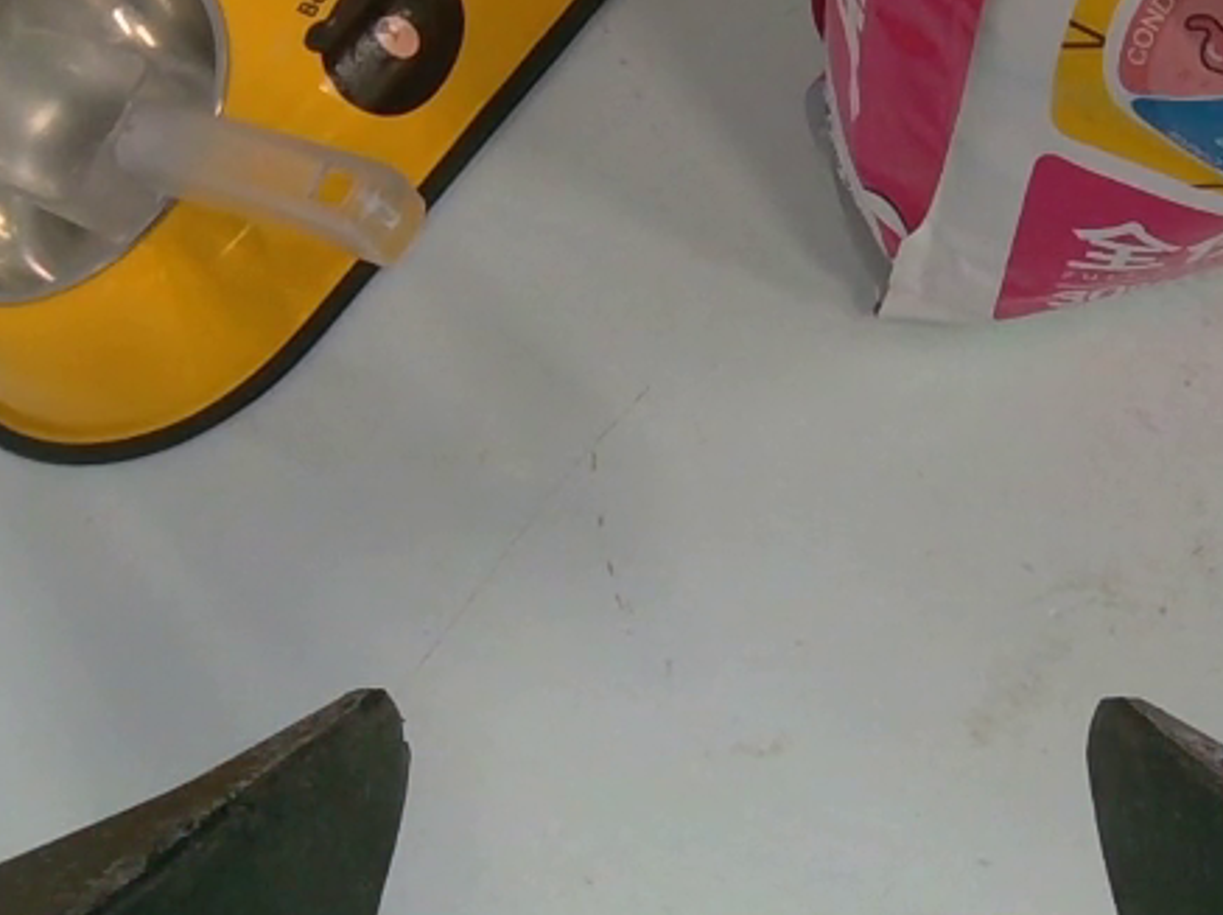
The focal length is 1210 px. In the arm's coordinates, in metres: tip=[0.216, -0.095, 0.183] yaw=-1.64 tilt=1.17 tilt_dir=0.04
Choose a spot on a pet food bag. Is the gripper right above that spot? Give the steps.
Pet food bag: at (1151, 88)
Spot straight below the gripper: (924, 823)
Offset right in the image ≈ 0.064 m
Offset up in the image ≈ 0.123 m
Image right, in the arm's axes = (cos(yaw), sin(yaw)) = (cos(-1.64), sin(-1.64)) = (-0.069, -0.998)
Image up, in the arm's axes = (-sin(yaw), cos(yaw)) = (0.998, -0.069)
Move = offset right * image right + offset up * image up = 0.064 * (-0.069, -0.998) + 0.123 * (0.998, -0.069) = (0.118, -0.072) m
New position = tip + move = (0.216, -0.095) + (0.118, -0.072) = (0.334, -0.167) m
Length of the move = sqrt(0.118^2 + (-0.072)^2) = 0.138 m
Lined up (within 0.02 m)? 0.138 >= 0.02, so no
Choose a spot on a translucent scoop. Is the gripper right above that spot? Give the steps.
Translucent scoop: at (79, 127)
Spot straight below the gripper: (924, 823)
Offset right in the image ≈ -0.292 m
Offset up in the image ≈ 0.254 m
Image right, in the arm's axes = (cos(yaw), sin(yaw)) = (cos(-1.64), sin(-1.64)) = (-0.069, -0.998)
Image up, in the arm's axes = (-sin(yaw), cos(yaw)) = (0.998, -0.069)
Move = offset right * image right + offset up * image up = -0.292 * (-0.069, -0.998) + 0.254 * (0.998, -0.069) = (0.274, 0.274) m
New position = tip + move = (0.216, -0.095) + (0.274, 0.274) = (0.490, 0.179) m
Length of the move = sqrt(0.274^2 + 0.274^2) = 0.387 m
Lined up (within 0.02 m)? 0.387 >= 0.02, so no
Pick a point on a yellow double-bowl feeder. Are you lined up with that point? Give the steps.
Yellow double-bowl feeder: at (214, 88)
Spot straight below the gripper: (924, 823)
Offset right in the image ≈ -0.216 m
Offset up in the image ≈ 0.239 m
Image right, in the arm's axes = (cos(yaw), sin(yaw)) = (cos(-1.64), sin(-1.64)) = (-0.069, -0.998)
Image up, in the arm's axes = (-sin(yaw), cos(yaw)) = (0.998, -0.069)
Move = offset right * image right + offset up * image up = -0.216 * (-0.069, -0.998) + 0.239 * (0.998, -0.069) = (0.253, 0.199) m
New position = tip + move = (0.216, -0.095) + (0.253, 0.199) = (0.469, 0.104) m
Length of the move = sqrt(0.253^2 + 0.199^2) = 0.322 m
Lined up (within 0.02 m)? 0.322 >= 0.02, so no
